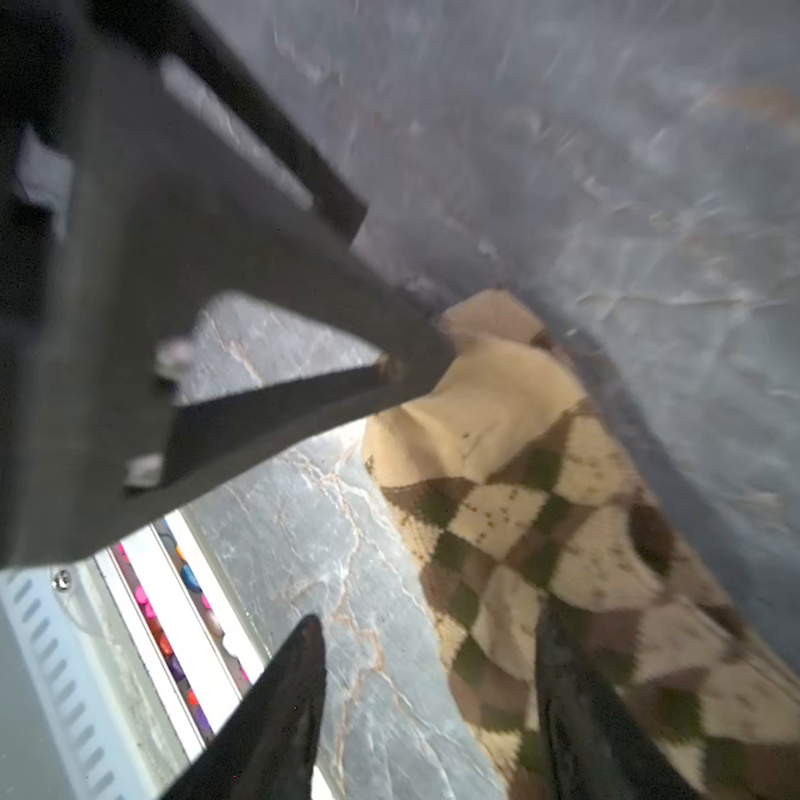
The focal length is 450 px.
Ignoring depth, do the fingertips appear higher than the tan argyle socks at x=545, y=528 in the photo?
no
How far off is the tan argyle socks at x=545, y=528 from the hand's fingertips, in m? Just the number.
0.051
